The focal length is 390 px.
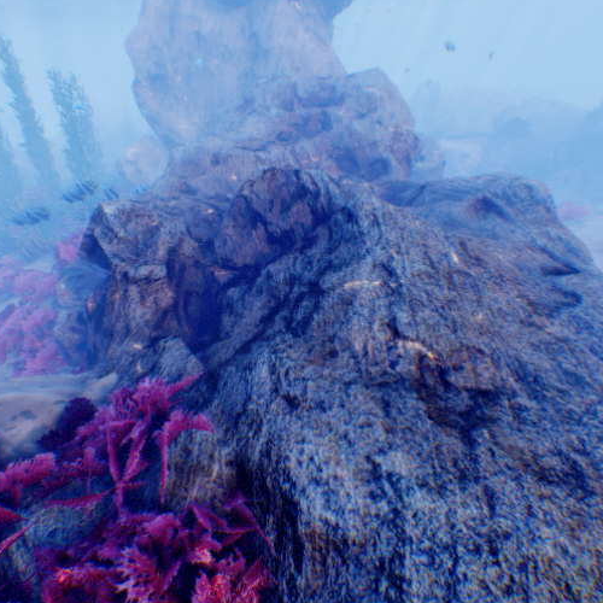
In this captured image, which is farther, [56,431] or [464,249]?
[464,249]

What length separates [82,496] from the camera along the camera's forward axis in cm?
295

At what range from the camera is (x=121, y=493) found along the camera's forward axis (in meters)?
2.84

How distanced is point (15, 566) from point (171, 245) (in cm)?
424

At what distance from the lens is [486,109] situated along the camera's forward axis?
2898 centimetres

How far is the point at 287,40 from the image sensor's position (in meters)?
15.2

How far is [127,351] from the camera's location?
502cm

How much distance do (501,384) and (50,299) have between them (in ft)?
37.4

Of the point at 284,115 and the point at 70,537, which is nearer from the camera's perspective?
the point at 70,537

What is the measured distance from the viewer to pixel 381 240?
4575 mm

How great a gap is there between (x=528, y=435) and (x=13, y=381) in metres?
5.41

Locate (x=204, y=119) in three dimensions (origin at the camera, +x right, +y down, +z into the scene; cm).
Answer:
(-449, -837, 1712)

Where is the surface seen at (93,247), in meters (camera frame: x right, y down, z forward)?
(-3.59, -0.93, 6.36)

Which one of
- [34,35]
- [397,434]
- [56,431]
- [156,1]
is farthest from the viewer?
[34,35]

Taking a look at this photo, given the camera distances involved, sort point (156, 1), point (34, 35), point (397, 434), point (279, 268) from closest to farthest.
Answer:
1. point (397, 434)
2. point (279, 268)
3. point (156, 1)
4. point (34, 35)

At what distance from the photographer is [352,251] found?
4650 mm

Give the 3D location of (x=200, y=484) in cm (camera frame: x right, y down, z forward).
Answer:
(-78, 140, 298)

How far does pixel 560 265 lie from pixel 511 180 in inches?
94.5

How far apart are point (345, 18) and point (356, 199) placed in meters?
74.3

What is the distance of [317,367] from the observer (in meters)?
3.48

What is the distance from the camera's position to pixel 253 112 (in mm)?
11309

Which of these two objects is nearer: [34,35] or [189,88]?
[189,88]

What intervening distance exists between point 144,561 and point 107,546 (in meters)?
0.31
